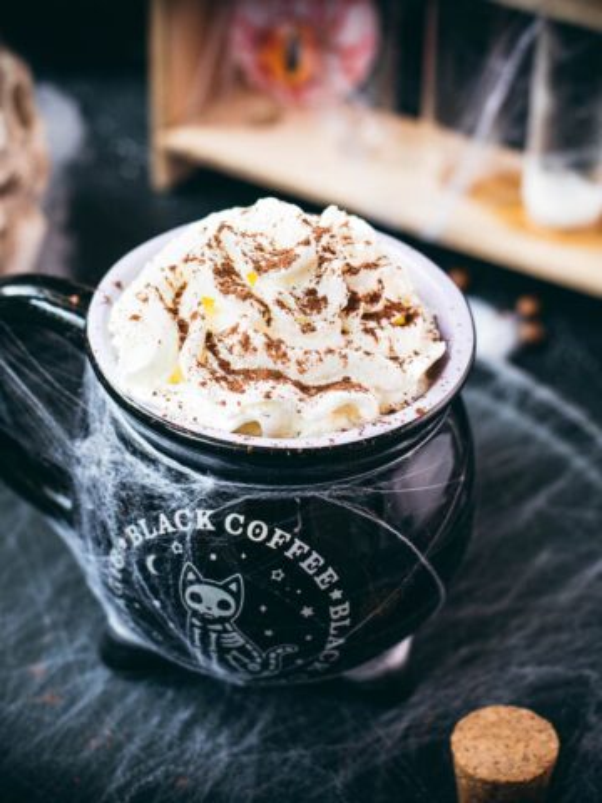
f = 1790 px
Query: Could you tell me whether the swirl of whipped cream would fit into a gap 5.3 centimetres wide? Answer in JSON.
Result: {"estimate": false}
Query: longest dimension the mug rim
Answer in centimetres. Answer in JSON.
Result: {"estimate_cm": 9.1}
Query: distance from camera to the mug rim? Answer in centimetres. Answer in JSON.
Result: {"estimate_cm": 39.8}
